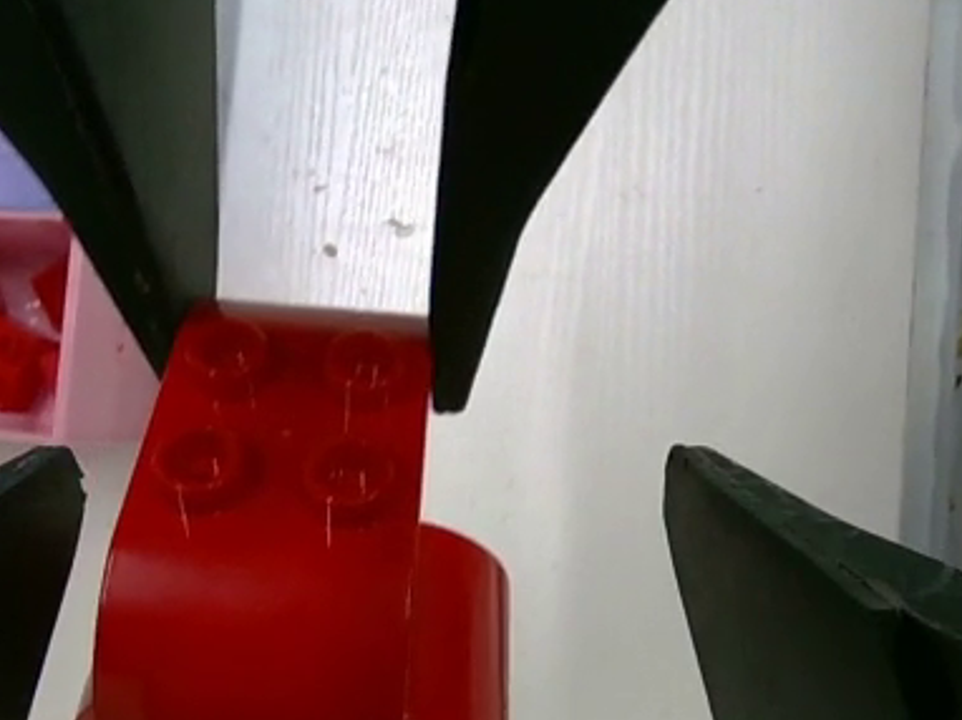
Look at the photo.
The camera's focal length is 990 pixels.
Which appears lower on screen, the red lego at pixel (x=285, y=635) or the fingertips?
the red lego at pixel (x=285, y=635)

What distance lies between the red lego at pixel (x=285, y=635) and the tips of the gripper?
around 5.2 cm

